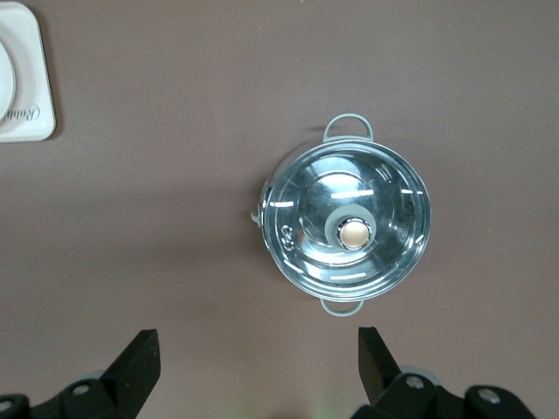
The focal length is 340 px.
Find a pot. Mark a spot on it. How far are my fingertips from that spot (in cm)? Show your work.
Where the fingertips would meet: pixel (259, 333), depth ≈ 16.4 cm
Pot: pixel (348, 229), depth ≈ 43.5 cm
Forward = object depth − fingertip depth = 43.5 − 16.4 = 27.1 cm
Right of the fingertips ≈ 9.7 cm
Down from the fingertips ≈ -3.6 cm
Straight-line distance = √(forward² + right² + down²) = √(27.1² + 9.7² + (-3.6)²) = 29.0 cm
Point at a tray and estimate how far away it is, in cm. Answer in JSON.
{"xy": [26, 87], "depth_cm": 57.9}
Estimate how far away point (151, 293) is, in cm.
65.4
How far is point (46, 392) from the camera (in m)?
0.697
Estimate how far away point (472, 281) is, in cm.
63.9
